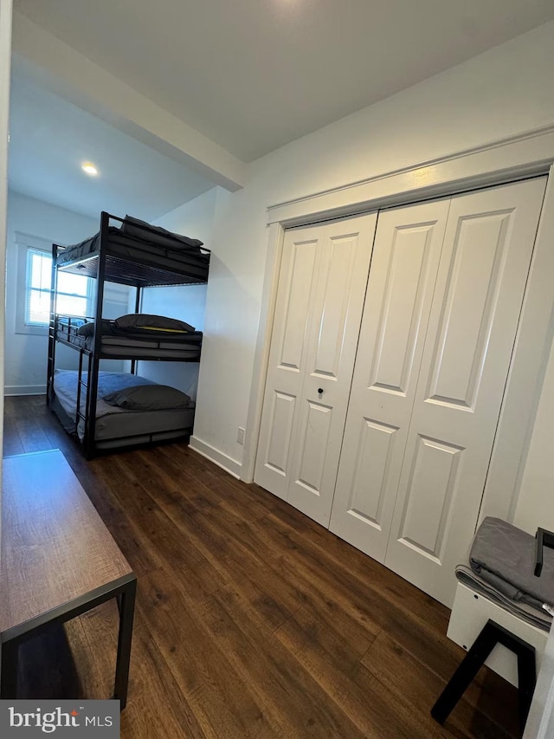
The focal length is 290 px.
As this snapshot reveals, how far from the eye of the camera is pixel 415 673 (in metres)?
1.09

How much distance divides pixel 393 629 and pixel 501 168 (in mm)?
2025

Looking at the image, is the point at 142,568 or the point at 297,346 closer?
the point at 142,568

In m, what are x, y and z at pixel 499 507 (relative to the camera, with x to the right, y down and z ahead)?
(0.94, 0.58, 1.22)

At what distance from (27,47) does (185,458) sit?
270 centimetres

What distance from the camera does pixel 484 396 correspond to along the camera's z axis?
1.29 meters

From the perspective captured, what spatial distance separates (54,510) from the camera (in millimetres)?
1020

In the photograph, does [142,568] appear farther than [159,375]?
No

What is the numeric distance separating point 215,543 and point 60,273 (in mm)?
4337

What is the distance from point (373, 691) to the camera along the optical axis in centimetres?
101

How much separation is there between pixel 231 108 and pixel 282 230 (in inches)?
30.0

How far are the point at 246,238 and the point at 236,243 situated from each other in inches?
4.9

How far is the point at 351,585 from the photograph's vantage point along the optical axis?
146 centimetres

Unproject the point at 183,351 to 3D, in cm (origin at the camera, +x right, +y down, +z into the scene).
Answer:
(-90, -18, 280)

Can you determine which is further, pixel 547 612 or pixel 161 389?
pixel 161 389

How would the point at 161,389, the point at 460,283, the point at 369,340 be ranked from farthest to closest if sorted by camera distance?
1. the point at 161,389
2. the point at 369,340
3. the point at 460,283

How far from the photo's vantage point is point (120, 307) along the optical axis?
4660 millimetres

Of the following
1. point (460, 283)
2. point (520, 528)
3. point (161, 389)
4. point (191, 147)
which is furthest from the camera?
point (161, 389)

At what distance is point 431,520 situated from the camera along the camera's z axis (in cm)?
144

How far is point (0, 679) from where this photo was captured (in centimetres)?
63

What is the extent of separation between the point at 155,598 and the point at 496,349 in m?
1.85

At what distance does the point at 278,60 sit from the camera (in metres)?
1.46

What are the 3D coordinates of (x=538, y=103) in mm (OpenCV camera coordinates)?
(1049, -1065, 1158)
